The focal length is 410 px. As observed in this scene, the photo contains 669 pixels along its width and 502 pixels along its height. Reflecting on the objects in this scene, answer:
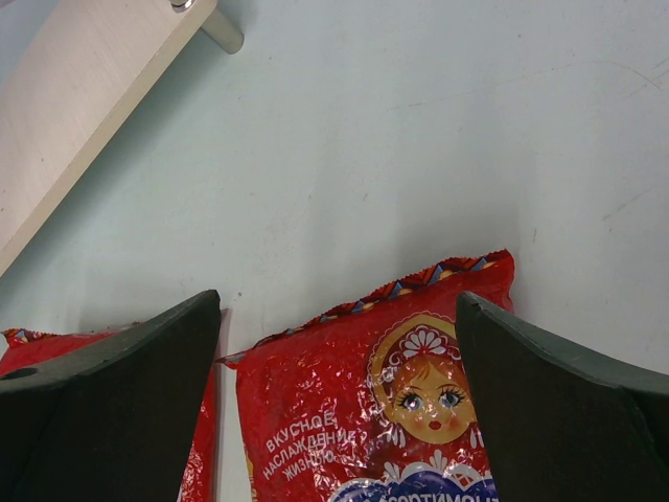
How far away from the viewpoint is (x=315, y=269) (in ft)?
1.030

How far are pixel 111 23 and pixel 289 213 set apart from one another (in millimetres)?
267

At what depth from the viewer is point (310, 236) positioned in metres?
0.321

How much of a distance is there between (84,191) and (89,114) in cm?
12.5

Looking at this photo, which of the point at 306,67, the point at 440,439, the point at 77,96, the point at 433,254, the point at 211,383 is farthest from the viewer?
the point at 77,96

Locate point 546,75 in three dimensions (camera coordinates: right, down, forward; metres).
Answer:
(0.134, -0.115, 0.261)

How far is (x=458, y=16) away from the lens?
29.6 cm

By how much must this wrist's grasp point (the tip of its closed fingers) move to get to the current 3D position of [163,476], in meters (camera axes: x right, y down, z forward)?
(-0.043, 0.039, -0.048)

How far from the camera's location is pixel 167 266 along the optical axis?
387mm

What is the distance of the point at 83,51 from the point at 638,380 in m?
0.507

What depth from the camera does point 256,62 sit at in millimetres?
380

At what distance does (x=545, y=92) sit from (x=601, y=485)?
254mm

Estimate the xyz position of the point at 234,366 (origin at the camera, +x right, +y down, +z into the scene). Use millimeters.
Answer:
(-76, 82, 296)

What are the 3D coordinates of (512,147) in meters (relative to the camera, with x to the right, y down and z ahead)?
(0.112, -0.068, 0.263)

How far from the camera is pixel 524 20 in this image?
27.4 cm

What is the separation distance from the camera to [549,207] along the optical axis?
24.7 centimetres

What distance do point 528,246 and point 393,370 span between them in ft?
0.367

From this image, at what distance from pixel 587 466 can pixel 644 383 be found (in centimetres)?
1.7

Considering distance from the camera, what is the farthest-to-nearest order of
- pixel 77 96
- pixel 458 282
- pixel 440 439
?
1. pixel 77 96
2. pixel 458 282
3. pixel 440 439

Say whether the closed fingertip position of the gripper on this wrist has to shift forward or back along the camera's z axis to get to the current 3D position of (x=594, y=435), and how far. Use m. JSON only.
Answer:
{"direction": "back", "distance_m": 0.082}

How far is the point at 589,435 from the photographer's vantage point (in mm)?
69

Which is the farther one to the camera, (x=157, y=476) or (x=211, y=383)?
(x=211, y=383)

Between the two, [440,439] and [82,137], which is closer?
[440,439]

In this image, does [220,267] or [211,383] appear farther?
[220,267]

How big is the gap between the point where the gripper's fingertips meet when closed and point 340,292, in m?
0.152

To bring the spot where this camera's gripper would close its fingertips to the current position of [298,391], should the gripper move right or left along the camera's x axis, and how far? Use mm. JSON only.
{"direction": "left", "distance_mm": 24}

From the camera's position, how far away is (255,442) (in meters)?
0.261
